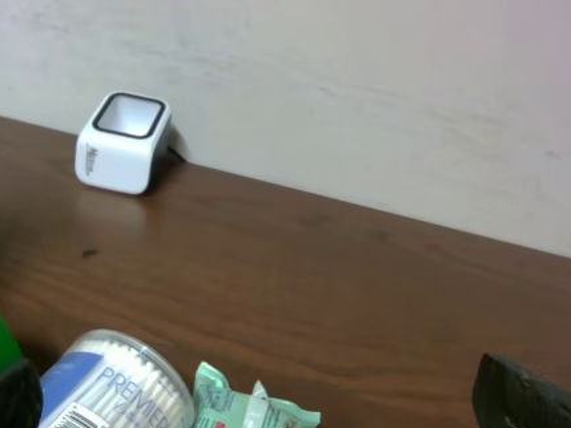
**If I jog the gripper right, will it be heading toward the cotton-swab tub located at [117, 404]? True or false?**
False.

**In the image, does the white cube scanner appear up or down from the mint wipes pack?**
up

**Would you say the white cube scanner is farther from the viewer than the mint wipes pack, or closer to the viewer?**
farther

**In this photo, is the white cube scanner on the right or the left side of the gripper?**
left

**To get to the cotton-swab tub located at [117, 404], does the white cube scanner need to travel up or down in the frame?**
down

